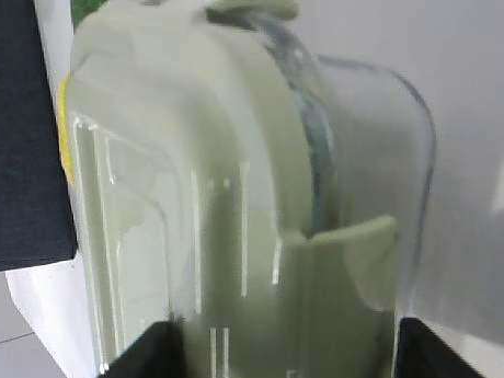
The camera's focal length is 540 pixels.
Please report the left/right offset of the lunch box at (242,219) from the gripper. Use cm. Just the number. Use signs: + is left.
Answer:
0.7
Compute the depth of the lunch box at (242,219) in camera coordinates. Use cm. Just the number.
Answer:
9.3
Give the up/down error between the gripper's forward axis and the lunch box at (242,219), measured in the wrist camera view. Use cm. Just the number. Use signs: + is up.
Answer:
3.9
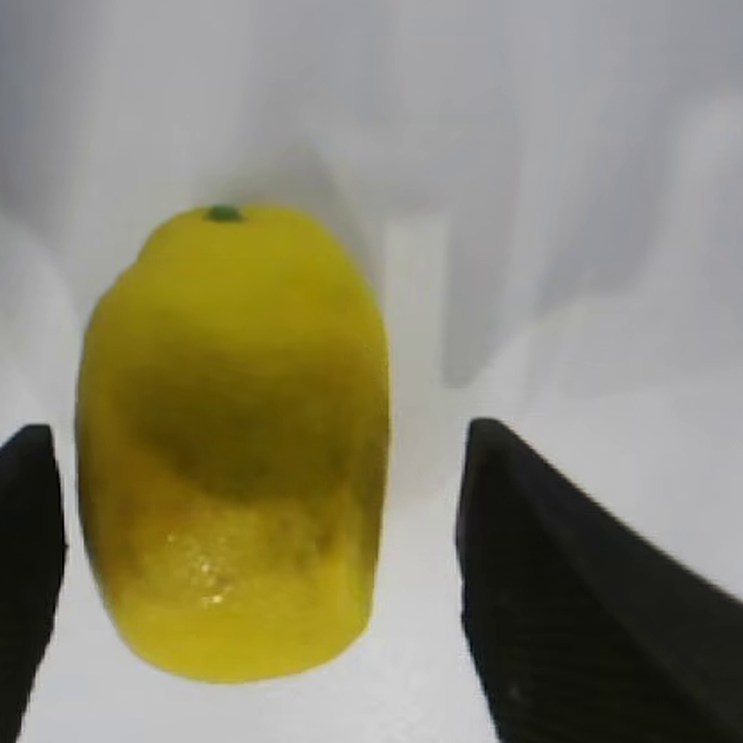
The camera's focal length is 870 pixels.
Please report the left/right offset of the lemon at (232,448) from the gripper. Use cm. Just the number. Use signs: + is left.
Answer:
0.3
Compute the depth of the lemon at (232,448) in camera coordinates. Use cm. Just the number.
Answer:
11.3
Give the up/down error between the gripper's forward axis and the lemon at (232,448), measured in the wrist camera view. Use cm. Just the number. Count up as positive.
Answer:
0.9
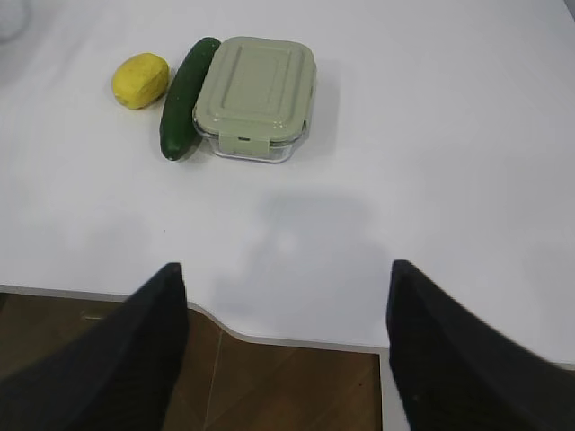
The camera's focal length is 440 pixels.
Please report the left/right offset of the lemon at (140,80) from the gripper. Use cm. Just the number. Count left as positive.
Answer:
14.1
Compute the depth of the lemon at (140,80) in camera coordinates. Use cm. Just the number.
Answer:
45.3
